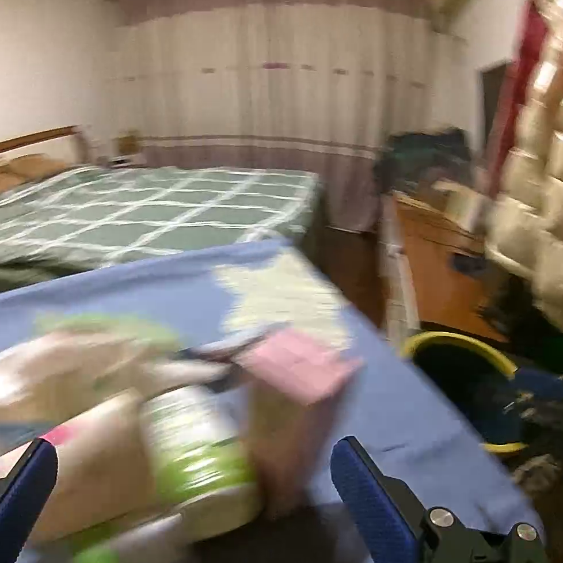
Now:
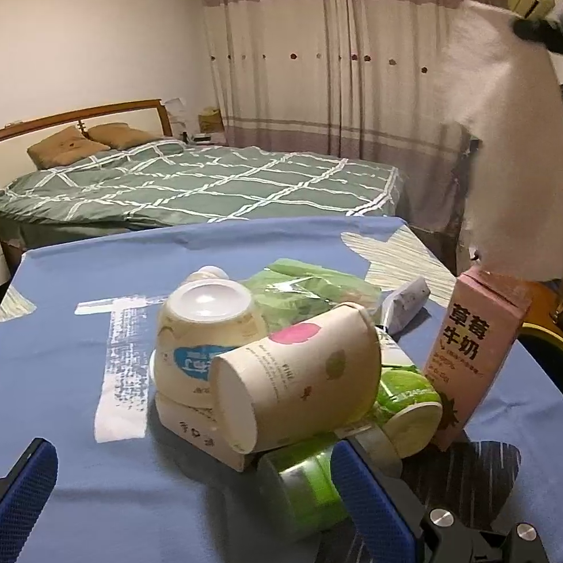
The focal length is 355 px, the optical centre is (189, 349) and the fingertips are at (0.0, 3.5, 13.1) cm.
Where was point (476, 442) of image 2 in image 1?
[324, 505]
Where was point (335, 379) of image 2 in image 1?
[96, 477]
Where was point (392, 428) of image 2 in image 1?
[186, 515]
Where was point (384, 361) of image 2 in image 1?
[189, 442]
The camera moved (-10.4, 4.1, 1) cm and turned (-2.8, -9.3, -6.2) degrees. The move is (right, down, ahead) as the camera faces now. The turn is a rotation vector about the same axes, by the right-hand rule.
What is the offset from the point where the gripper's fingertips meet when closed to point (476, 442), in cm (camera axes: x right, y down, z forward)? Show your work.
In image 1: (324, 505)
Lens distortion: too large to triangulate
Estimated depth: about 20.4 cm
Right of the camera: about 22.7 cm
Down from the camera: about 7.4 cm
Offset = (right, down, depth) - fingertips = (22.7, 7.4, 20.4) - (0.0, 3.5, 13.1) = (22.7, 3.9, 7.3) cm
Between the fingers? no
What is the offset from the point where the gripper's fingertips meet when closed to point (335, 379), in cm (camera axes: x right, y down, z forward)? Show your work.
In image 1: (96, 477)
Lens distortion: too large to triangulate
Estimated depth: about 17.2 cm
Right of the camera: about 7.5 cm
Down from the camera: about 1.6 cm
Offset = (right, down, depth) - fingertips = (7.5, 1.6, 17.2) - (0.0, 3.5, 13.1) = (7.5, -1.9, 4.1) cm
Between the fingers? no
